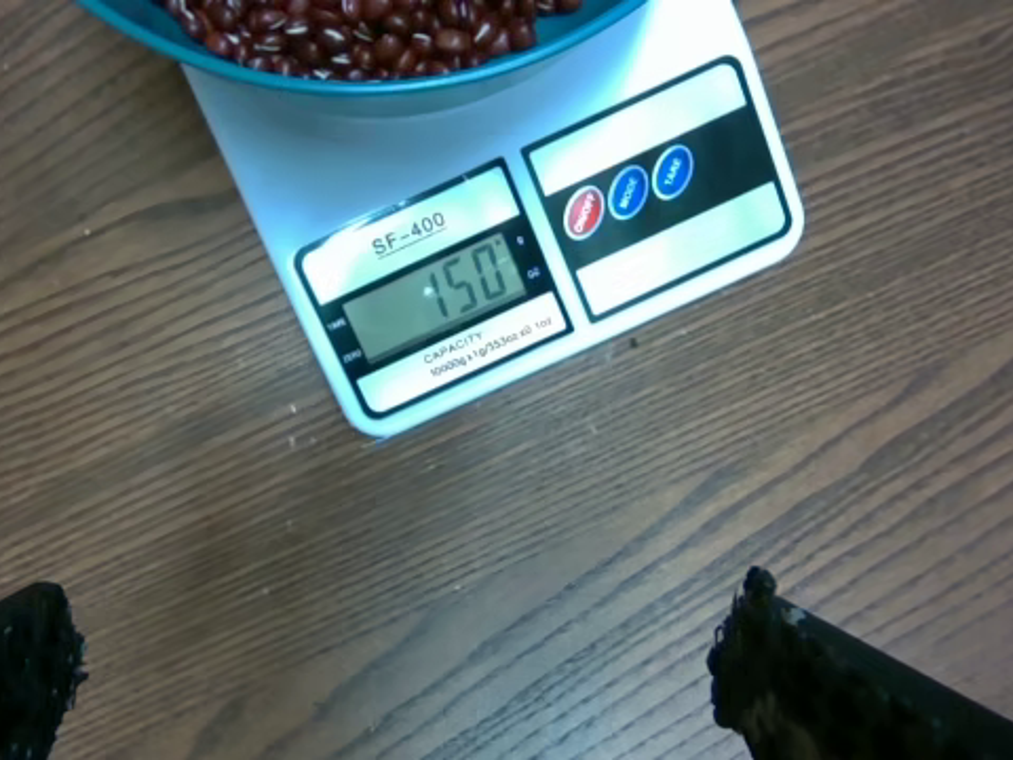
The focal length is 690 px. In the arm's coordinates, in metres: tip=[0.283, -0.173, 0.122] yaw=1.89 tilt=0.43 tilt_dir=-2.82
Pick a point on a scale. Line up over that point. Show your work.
Scale: pixel (661, 275)
Going straight down, the gripper lands at: (409, 474)
Offset right in the image ≈ 0.076 m
Offset up in the image ≈ 0.063 m
Image right, in the arm's axes = (cos(yaw), sin(yaw)) = (cos(1.89), sin(1.89)) = (-0.314, 0.949)
Image up, in the arm's axes = (-sin(yaw), cos(yaw)) = (-0.949, -0.314)
Move = offset right · image right + offset up · image up = 0.076 · (-0.314, 0.949) + 0.063 · (-0.949, -0.314) = (-0.084, 0.052) m
Target = tip + move = (0.283, -0.173) + (-0.084, 0.052) = (0.199, -0.121) m
Distance to move = √((-0.084)² + 0.052²) = 0.099 m
Lined up before the move (within 0.02 m)? 0.099 ≥ 0.02, so no
